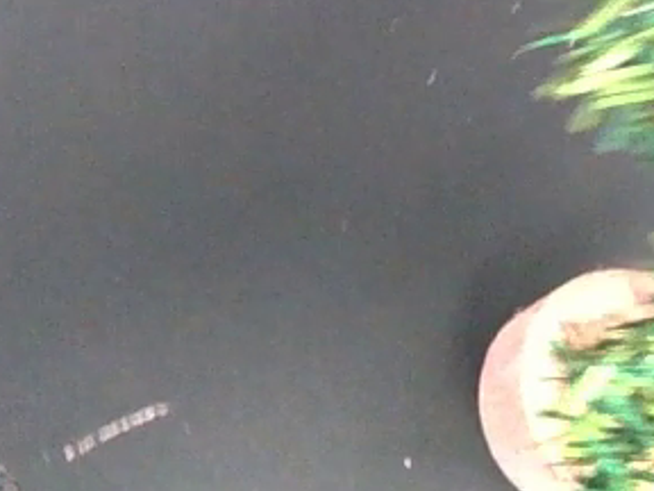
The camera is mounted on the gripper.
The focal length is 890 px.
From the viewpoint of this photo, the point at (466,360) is 38.3 cm away.
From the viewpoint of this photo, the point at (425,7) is 43.5 cm away.
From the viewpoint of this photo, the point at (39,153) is 38.0 cm away.
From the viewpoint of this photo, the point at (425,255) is 39.5 cm away.
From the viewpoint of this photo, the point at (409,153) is 40.9 cm away.
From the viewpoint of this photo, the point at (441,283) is 39.2 cm away.
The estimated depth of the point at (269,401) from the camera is 36.4 cm.
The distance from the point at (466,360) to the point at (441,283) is 3.5 cm.
